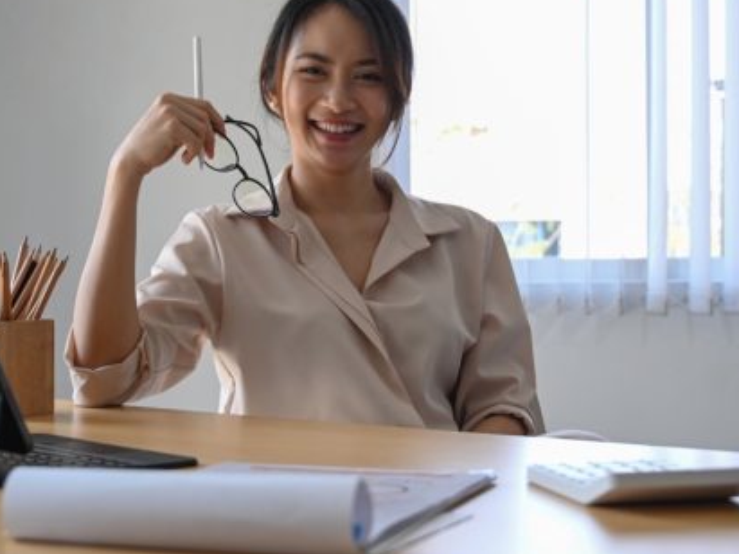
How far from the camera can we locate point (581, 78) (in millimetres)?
2955

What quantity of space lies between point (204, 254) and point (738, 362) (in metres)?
1.57

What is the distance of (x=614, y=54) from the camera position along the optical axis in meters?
2.95

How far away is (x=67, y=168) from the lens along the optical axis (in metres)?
3.04

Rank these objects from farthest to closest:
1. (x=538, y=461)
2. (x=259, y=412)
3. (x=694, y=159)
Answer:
(x=694, y=159) > (x=259, y=412) > (x=538, y=461)

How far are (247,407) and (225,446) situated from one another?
49cm

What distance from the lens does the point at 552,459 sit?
3.99 feet

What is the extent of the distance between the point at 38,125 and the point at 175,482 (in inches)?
93.2

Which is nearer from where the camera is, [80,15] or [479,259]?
[479,259]

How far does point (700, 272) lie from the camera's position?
2893 millimetres

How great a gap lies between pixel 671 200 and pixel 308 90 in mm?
1294

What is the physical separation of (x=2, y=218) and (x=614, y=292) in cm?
145

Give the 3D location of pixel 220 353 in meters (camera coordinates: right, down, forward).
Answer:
(-0.21, 0.11, 1.82)

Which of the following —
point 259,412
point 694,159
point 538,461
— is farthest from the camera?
point 694,159

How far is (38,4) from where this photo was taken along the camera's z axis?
3035mm

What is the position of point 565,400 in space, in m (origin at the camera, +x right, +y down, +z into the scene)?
(0.45, 0.28, 2.97)

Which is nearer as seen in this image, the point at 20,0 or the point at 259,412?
the point at 259,412

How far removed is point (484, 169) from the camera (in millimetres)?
2978

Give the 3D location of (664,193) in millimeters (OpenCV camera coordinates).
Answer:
(658, -187, 2909)

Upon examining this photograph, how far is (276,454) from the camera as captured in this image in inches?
48.8

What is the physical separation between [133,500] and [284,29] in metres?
1.24

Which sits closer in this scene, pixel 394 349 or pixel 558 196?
pixel 394 349

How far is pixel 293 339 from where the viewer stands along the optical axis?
5.76 ft
